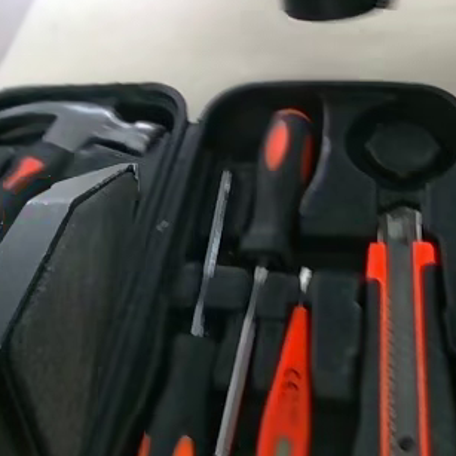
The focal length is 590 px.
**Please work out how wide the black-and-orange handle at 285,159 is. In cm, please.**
2.3

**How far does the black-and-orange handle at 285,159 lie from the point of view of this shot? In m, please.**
0.286

